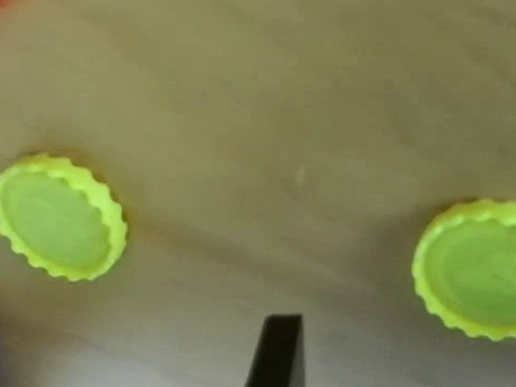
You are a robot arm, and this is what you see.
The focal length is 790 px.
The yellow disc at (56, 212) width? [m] about 0.032m
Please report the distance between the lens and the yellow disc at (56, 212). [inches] about 7.2in
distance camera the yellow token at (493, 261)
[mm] about 161mm
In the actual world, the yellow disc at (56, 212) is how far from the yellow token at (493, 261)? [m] about 0.100m
